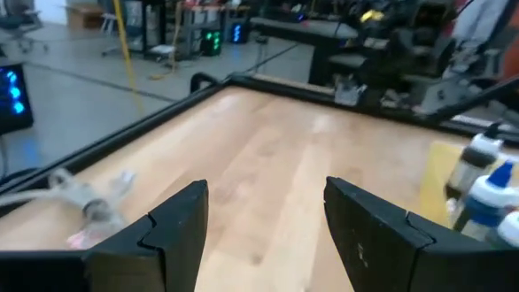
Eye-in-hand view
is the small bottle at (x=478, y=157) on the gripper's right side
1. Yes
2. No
1. Yes
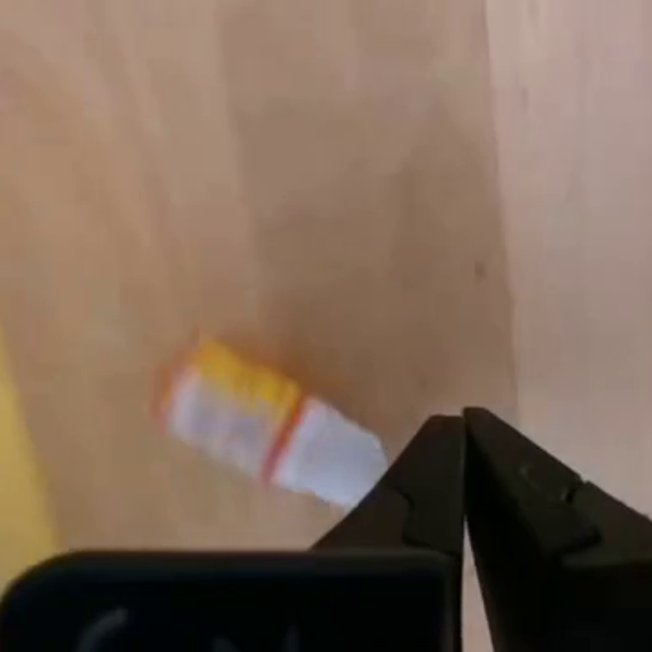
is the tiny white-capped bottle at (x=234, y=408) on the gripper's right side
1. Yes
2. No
2. No
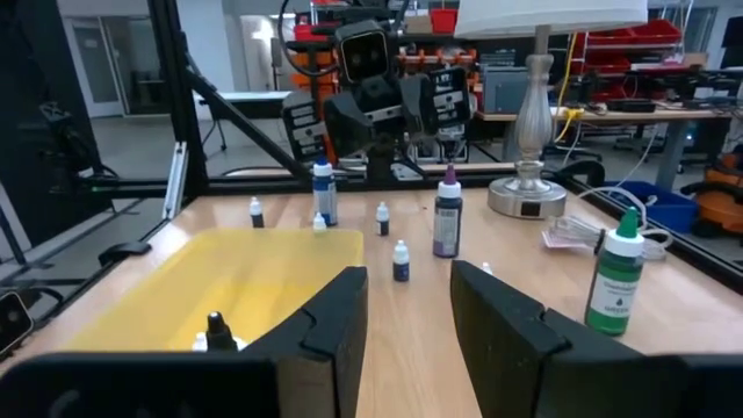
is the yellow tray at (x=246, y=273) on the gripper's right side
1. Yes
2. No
2. No
